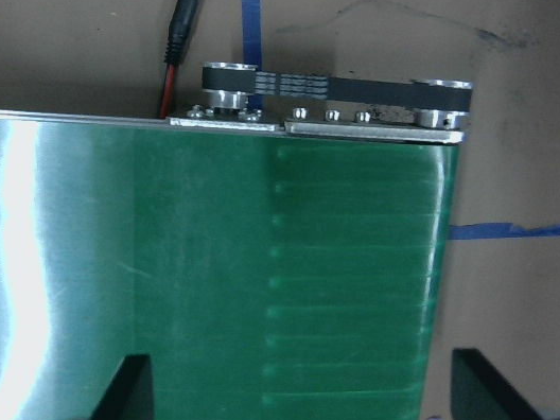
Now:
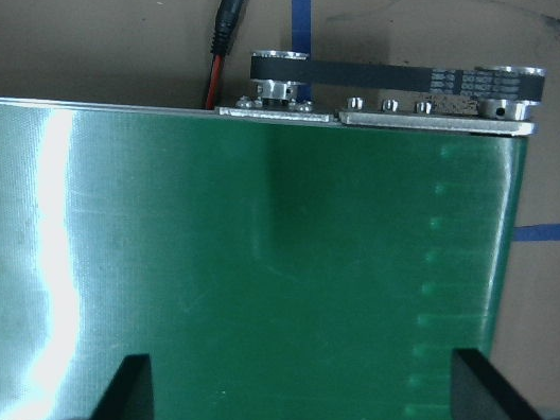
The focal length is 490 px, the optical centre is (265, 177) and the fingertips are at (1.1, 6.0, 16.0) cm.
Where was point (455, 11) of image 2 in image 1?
[396, 24]
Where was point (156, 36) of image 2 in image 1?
[111, 46]
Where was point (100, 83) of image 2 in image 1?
[54, 91]
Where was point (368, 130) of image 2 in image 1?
[311, 139]
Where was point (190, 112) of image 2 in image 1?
[144, 123]
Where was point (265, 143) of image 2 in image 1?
[214, 153]
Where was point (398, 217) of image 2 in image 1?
[342, 221]
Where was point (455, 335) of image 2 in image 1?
[397, 329]
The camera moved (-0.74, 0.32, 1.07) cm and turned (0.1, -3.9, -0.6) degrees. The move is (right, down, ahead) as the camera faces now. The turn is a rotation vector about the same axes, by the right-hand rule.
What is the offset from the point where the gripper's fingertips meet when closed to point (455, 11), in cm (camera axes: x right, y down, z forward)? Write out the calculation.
Match in image 1: (396, 24)
Lens distortion: small
Without the rotation = (396, 24) rotated by (-0.1, 3.9, 0.6) degrees = (434, 23)
Parallax in x = 434 - 455 = -21 px
Pixels from centre = 434 - 265 = 169 px
Depth = (focal length × move right - pixels from centre × move ahead) / parallax = (490 × (-0.74) - 169 × 1.07) / (-21) = (-362.6 - 180.83) / (-21) = -543.43 / (-21) = 25.9 cm
Right of the camera = (x - centre x) × depth / focal length = (455 - 265) × 25.9 / 490 = 10.0 cm
Down from the camera = (y - centre y) × depth / focal length = (11 - 177) × 25.9 / 490 = -8.8 cm
Offset = (right, down, depth) - fingertips = (10.0, -8.8, 25.9) - (1.1, 6.0, 16.0) = (8.9, -14.8, 9.9) cm
Would the fingertips close on that exact spot? no
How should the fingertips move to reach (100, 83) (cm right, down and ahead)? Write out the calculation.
Match in image 1: (54, 91)
Lens distortion: small
Without the rotation = (54, 91) rotated by (-0.1, 3.9, 0.6) degrees = (93, 92)
Parallax in y = 92 - 83 = 9 px, too small to triangulate
Depth by eye ≈ 26.6 cm
Right of the camera = (x - centre x) × depth / focal length = (100 - 265) × 26.6 / 490 = -9.0 cm
Down from the camera = (y - centre y) × depth / focal length = (83 - 177) × 26.6 / 490 = -5.1 cm
Offset = (right, down, depth) - fingertips = (-9.0, -5.1, 26.6) - (1.1, 6.0, 16.0) = (-10.1, -11.1, 10.6) cm
Would the fingertips close on that exact spot? no
